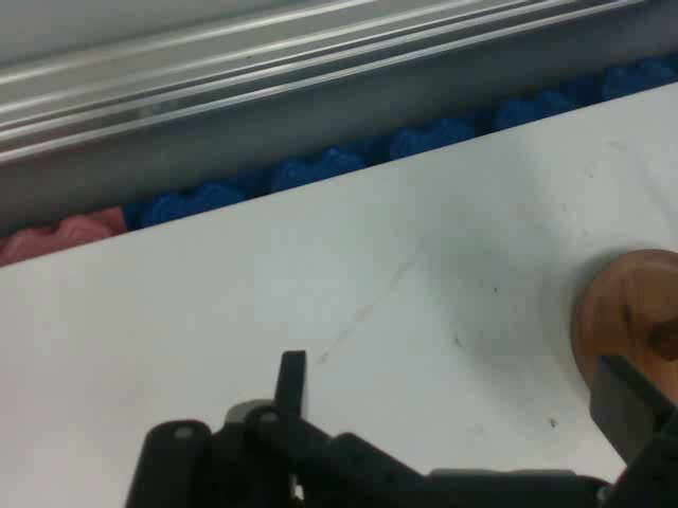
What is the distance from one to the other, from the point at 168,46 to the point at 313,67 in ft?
0.418

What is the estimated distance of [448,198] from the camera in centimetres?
53.5

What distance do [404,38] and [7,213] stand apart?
413 mm

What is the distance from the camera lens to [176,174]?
68.9cm

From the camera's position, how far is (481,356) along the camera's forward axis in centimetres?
49.3

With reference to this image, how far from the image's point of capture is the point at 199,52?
547 millimetres

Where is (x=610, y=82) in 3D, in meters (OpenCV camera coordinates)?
(0.347, -0.220, 0.829)

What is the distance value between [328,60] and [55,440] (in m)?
0.381

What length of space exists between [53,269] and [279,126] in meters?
0.293

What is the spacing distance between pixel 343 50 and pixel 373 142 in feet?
0.679

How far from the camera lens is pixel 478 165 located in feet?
1.805

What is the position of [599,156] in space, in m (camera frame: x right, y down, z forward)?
(0.228, -0.086, 0.569)

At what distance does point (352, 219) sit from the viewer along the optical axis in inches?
20.43

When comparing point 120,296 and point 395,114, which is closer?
point 120,296

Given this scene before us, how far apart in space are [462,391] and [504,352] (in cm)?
4.6

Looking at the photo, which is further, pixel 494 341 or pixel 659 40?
pixel 659 40

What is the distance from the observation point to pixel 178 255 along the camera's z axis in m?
0.490

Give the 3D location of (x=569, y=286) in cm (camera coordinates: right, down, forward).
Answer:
(18.6, 2.7, 52.1)

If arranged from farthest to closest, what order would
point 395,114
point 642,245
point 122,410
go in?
point 395,114, point 642,245, point 122,410

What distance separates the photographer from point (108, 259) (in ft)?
1.583

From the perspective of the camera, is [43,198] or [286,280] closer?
[286,280]

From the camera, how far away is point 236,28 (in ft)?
1.822

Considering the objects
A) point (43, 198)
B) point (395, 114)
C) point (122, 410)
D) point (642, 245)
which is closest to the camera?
point (122, 410)
